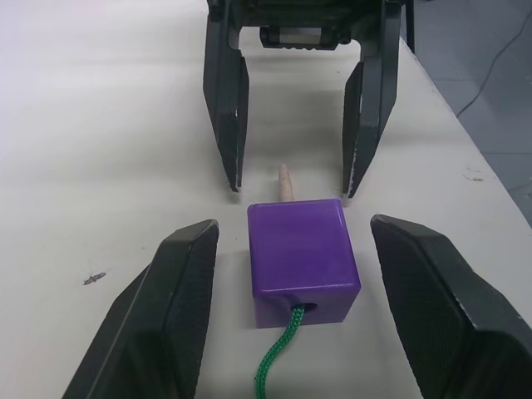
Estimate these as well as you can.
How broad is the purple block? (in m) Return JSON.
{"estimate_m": 0.027}
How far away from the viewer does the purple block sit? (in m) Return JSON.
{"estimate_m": 0.090}
